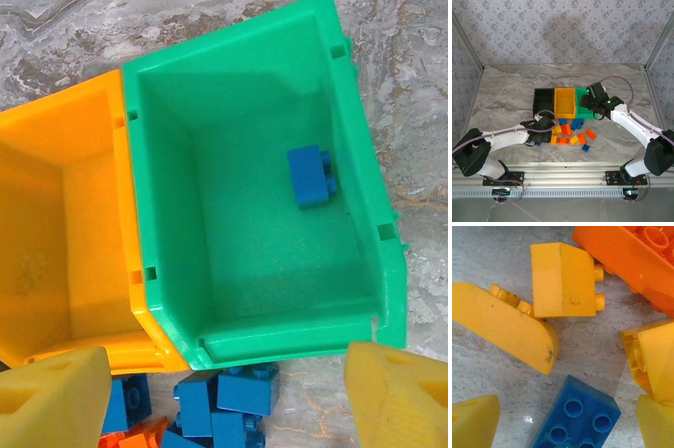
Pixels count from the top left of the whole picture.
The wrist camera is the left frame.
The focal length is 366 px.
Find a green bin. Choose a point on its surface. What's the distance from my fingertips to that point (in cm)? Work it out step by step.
Where the fingertips would meet: pixel (227, 362), depth: about 9.3 cm
Green bin: pixel (250, 261), depth: about 24.6 cm
Ahead = object depth - fingertip depth = 24.6 - 9.3 = 15.3 cm
Right of the fingertips: about 1.7 cm
Down from the fingertips: about -1.0 cm
Distance = sqrt(ahead^2 + right^2 + down^2) = sqrt(15.3^2 + 1.7^2 + (-1.0)^2) = 15.4 cm
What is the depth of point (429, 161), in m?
0.225
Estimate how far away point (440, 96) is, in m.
0.228
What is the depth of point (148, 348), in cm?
21.6
